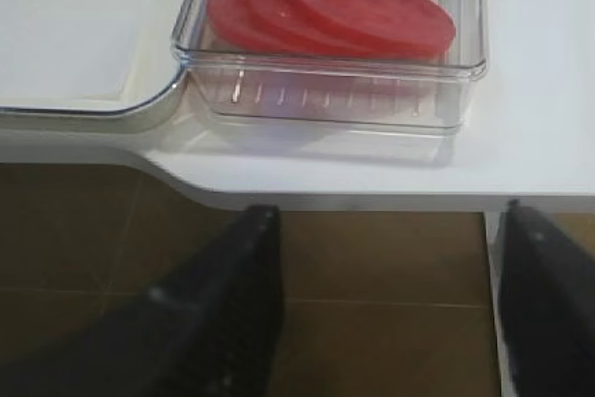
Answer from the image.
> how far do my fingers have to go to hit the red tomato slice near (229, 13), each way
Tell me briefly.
0.07 m to the left, 0.00 m up and 0.19 m forward.
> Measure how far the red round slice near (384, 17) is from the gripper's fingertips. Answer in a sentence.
I'd put it at 0.21 m.
